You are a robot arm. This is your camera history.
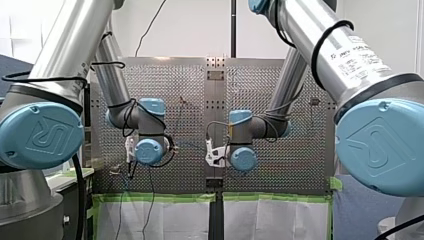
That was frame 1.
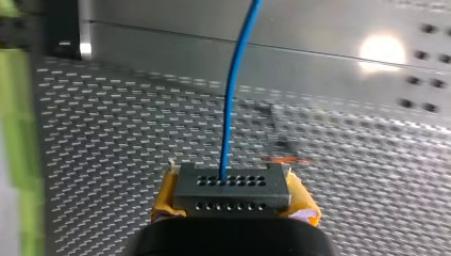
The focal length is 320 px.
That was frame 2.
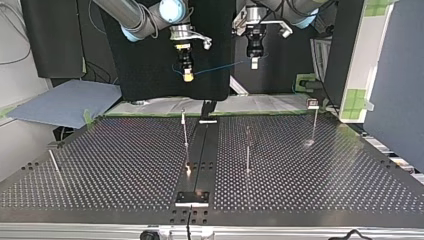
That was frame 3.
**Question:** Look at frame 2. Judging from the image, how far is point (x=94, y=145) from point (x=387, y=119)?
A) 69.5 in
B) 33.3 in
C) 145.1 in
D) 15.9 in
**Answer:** D

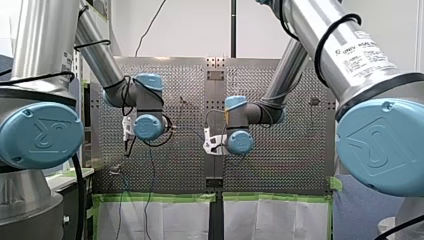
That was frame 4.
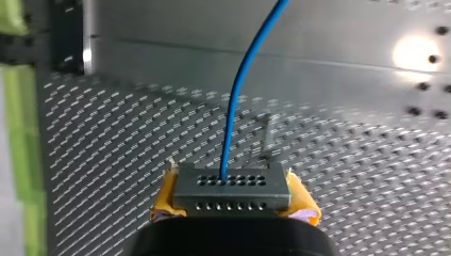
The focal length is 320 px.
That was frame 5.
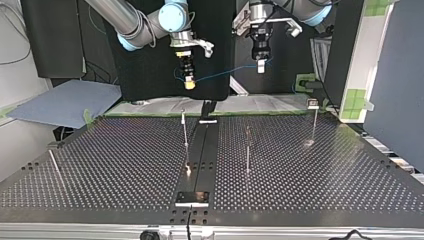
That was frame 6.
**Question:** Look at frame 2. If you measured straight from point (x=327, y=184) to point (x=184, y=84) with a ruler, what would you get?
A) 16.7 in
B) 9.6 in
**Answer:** B

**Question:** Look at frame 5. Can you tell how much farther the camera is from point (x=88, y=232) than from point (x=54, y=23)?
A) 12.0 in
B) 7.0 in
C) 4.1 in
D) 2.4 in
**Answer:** C

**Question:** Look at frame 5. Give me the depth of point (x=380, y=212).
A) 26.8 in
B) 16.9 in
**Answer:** B

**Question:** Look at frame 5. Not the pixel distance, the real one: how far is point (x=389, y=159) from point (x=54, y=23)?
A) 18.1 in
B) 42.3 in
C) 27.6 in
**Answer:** A

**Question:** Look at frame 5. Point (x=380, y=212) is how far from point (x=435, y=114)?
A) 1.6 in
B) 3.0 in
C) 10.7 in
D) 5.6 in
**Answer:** D

